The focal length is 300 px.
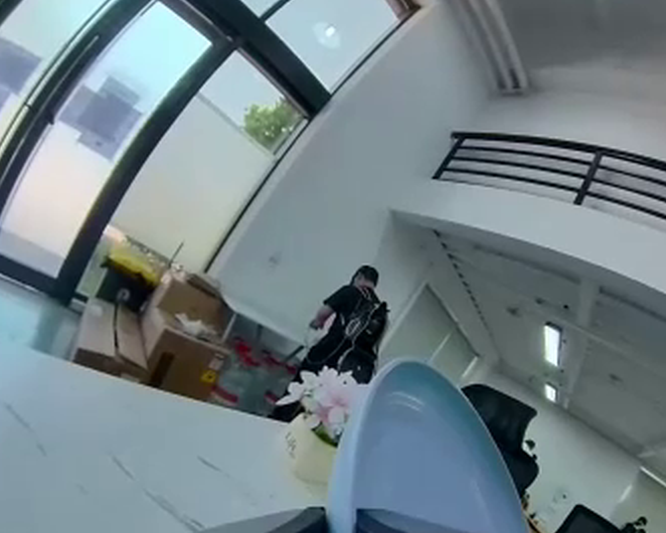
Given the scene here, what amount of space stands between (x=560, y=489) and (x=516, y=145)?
5.21 meters

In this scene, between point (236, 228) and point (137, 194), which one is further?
point (236, 228)

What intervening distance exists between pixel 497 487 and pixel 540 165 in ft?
10.94

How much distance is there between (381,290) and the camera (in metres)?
3.50

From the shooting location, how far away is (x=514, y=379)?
4.72 m

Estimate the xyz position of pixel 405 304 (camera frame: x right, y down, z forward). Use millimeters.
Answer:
(918, 461, 3803)

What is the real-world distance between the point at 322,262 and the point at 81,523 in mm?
2806

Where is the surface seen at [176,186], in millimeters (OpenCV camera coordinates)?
(-1230, -692, 2358)

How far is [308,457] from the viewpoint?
0.43 m

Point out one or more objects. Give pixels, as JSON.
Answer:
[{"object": "plate", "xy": [427, 445]}]

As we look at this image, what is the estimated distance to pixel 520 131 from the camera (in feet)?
10.34

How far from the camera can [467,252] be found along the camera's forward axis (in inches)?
141.41

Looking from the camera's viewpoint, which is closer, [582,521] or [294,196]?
[582,521]

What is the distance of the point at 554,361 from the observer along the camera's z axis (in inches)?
129.95

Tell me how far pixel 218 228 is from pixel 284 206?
23.60 inches

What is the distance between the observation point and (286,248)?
8.860 feet

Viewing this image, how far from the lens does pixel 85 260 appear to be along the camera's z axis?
197.6cm

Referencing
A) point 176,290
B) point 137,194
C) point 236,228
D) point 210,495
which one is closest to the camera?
point 210,495
